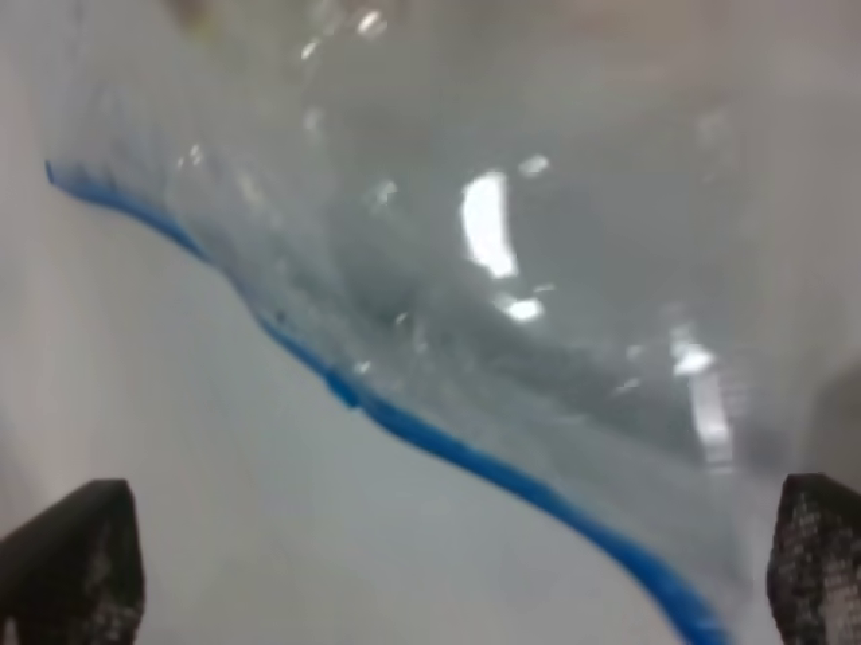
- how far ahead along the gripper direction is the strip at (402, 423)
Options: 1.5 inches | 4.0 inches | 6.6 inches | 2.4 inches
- 4.0 inches
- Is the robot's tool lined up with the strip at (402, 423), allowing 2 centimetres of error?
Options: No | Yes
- No
